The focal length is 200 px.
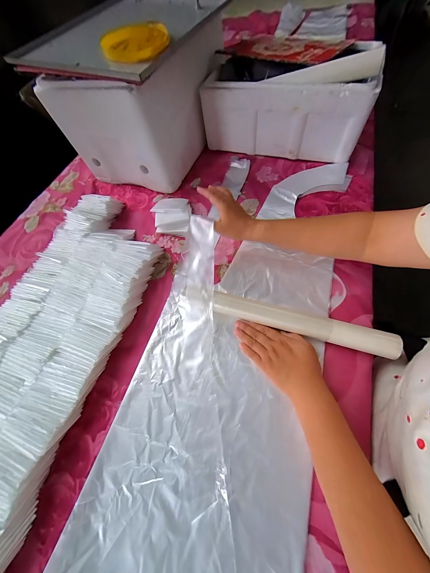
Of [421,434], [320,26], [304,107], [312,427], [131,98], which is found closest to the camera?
[421,434]

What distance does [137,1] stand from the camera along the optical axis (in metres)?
0.518

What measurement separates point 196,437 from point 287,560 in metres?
0.168

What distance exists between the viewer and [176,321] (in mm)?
405

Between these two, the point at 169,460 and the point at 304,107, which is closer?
the point at 169,460

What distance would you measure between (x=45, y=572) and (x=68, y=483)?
8.3 cm

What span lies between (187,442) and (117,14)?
97.3cm

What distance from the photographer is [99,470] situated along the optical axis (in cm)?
31.1

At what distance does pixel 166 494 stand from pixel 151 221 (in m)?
0.529

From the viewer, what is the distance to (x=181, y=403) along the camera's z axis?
340 mm

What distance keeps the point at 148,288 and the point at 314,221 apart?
0.350m

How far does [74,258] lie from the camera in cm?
44.4

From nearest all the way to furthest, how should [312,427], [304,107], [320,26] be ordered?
[312,427] → [304,107] → [320,26]

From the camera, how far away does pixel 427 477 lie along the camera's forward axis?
0.565 ft

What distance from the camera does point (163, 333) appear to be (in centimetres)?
39.8

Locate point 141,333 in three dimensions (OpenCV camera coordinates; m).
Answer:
(-0.146, 0.092, 0.405)

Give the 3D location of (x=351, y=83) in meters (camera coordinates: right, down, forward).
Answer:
(0.275, -0.409, 0.413)

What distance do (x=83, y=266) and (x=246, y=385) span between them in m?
0.400

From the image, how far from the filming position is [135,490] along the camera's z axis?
296 mm

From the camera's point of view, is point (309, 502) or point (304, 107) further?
point (304, 107)

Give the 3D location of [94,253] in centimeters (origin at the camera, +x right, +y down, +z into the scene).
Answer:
(-26.2, -7.2, 44.6)

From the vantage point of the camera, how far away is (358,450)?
0.240m

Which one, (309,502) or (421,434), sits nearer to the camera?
(421,434)
